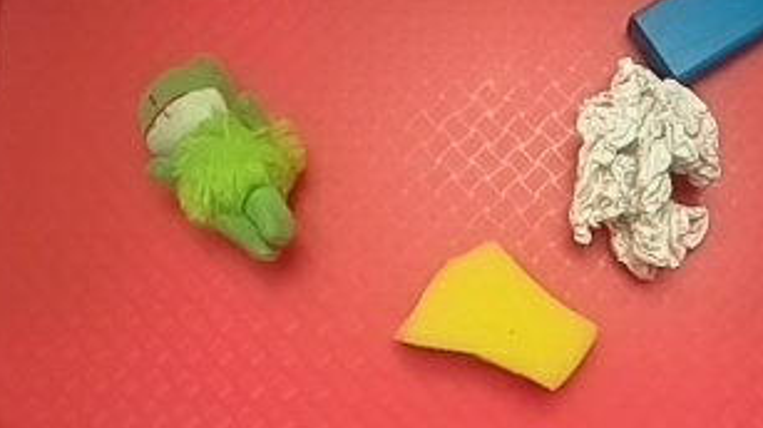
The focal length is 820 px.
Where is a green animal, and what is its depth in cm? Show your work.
Position in the image: (222, 153)
Edge pixels: (148, 95), (294, 219)
Span in the image = sqrt((294 - 148)^2 + (219 - 95)^2) = 192 px
True span ≈ 6.5 cm
Distance = focal length * true span / span in the image = 820 * 6.5 / 192 = 27.8 cm
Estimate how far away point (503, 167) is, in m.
0.297
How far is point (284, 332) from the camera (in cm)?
29.4
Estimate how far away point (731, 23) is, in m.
0.287
